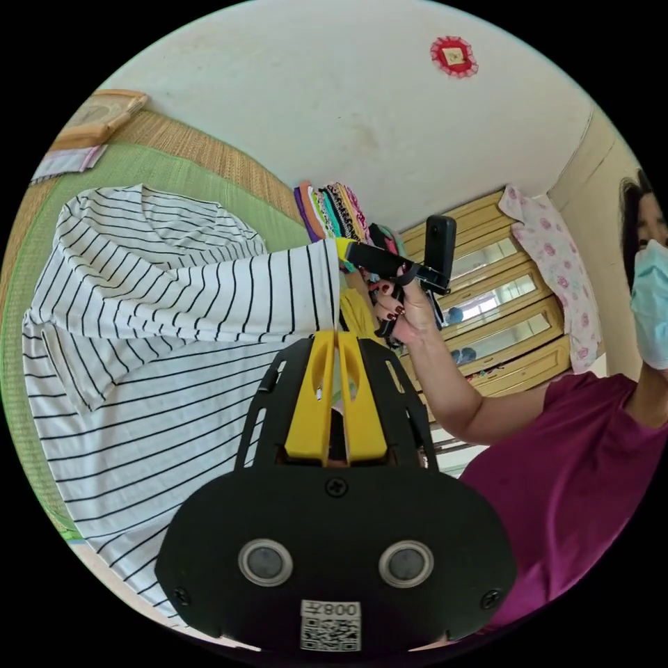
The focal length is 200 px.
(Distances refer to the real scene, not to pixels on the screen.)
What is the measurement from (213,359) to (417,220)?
2.275 m

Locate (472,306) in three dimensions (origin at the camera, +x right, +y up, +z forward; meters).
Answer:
(1.400, 0.348, 1.720)

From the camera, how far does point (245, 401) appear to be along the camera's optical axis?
1.177 ft

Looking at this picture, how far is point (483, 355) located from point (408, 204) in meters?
1.657

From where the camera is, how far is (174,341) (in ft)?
0.896

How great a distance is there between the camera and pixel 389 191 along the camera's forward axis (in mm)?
1261

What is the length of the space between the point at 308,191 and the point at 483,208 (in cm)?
189.4

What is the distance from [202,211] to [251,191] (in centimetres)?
33.7

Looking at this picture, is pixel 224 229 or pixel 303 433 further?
pixel 224 229

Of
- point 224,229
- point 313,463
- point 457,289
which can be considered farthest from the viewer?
point 457,289

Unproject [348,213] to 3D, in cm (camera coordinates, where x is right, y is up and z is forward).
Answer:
(6.1, 64.1, 87.6)

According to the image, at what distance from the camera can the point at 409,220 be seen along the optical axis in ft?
5.821

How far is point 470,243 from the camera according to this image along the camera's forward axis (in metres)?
1.610

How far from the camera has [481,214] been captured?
147.8cm

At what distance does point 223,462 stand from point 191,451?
0.196 ft

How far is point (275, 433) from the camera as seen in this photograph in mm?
66

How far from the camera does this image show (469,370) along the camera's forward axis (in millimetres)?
1743

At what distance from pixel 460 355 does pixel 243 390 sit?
2065mm

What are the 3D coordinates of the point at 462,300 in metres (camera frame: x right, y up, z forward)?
(1.296, 0.414, 1.761)

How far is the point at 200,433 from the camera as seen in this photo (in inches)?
9.95

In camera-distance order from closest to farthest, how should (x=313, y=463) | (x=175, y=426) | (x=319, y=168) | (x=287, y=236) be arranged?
(x=313, y=463), (x=175, y=426), (x=287, y=236), (x=319, y=168)

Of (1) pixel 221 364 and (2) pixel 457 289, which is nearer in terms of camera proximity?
(1) pixel 221 364

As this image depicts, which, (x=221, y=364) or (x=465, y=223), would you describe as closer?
(x=221, y=364)
